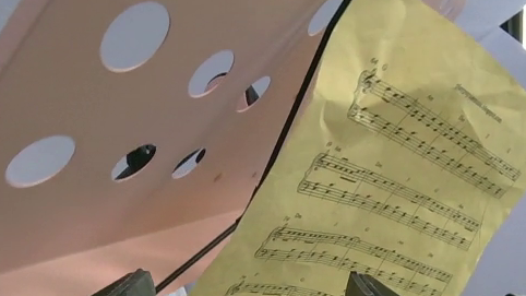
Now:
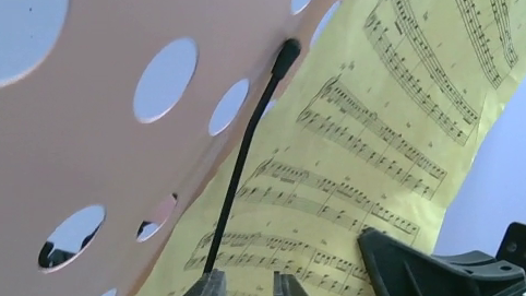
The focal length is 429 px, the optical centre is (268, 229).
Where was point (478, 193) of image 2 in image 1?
hidden
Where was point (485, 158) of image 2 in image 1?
hidden
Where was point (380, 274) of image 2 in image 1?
hidden
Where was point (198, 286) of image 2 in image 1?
on the gripper
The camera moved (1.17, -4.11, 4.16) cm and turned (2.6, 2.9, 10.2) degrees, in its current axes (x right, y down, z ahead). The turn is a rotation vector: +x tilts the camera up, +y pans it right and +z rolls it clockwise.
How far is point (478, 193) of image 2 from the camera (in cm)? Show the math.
Same point in image 1: hidden, so can't triangulate
Depth by eye ≈ 77.4 cm
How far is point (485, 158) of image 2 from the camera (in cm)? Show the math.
Same point in image 1: hidden, so can't triangulate
Depth by eye ≈ 78.1 cm
